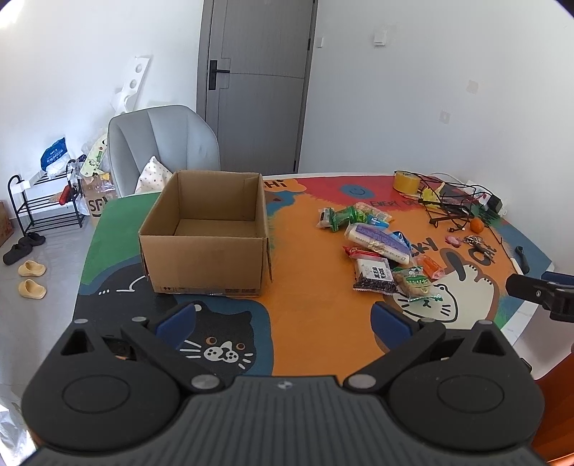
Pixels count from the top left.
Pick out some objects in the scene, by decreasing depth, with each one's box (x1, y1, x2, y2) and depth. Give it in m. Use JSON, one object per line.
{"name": "cardboard box", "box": [81, 173, 118, 225], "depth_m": 1.435}
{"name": "gray chair", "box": [108, 105, 220, 197], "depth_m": 0.946}
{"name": "white pillow", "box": [135, 156, 173, 194], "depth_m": 0.853}
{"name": "yellow tape roll", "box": [393, 171, 420, 195], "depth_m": 0.717}
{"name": "orange fruit", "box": [470, 218, 485, 234], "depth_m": 0.575}
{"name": "green snack package", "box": [329, 206, 367, 232], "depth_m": 0.507}
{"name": "cardboard box", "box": [139, 171, 271, 296], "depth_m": 0.451}
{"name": "orange snack package", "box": [414, 254, 445, 280], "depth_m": 0.415}
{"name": "green snack package", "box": [392, 266, 443, 301], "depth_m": 0.372}

